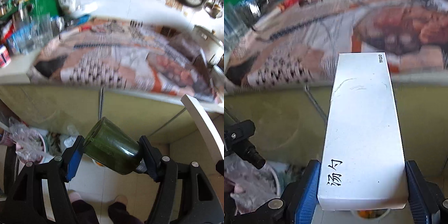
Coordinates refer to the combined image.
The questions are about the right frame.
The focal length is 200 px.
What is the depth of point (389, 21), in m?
0.324
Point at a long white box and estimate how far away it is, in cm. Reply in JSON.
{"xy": [364, 135], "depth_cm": 12.8}
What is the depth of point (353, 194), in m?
0.101
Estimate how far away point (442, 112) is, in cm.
38.5
